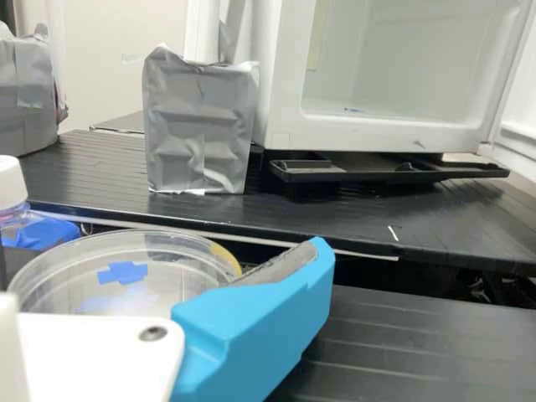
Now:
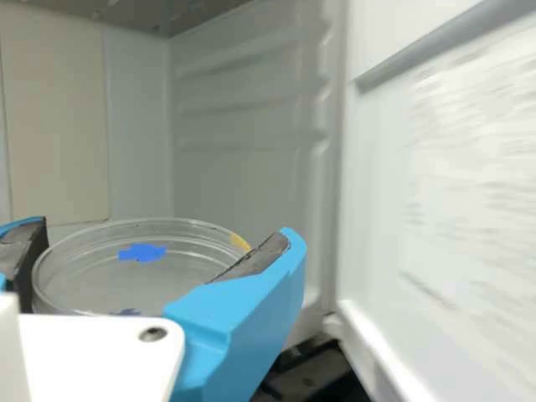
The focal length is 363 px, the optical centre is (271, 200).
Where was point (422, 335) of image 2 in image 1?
out of view
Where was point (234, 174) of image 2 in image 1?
[426, 39]
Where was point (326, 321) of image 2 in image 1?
[481, 146]
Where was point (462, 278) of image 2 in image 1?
out of view
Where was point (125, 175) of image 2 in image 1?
[333, 40]
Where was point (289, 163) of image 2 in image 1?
[481, 26]
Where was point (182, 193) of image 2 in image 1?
[371, 60]
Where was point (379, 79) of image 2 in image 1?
out of view
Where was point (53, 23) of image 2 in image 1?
out of view
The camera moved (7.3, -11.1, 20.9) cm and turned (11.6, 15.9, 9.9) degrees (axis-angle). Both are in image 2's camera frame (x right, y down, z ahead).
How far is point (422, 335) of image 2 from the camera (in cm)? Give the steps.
Same point in image 1: out of view, so can't triangulate
Depth ≈ 18.3 cm
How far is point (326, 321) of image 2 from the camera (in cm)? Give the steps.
Same point in image 1: (481, 146)
Lens distortion: small
Without the rotation = (481, 146) rotated by (-11.6, -15.9, -9.9) degrees = (356, 199)
Parallax in y = 199 - 321 = -122 px
Pixels from centre = 199 - 200 = -1 px
Depth = (focal length * move down - pixels from centre * move ahead) / parallax = (363 * (-11.1) - (-1) * 20.9) / (-122) = (-4029.3 - (-20.9)) / (-122) = -4008.4 / (-122) = 32.9 cm
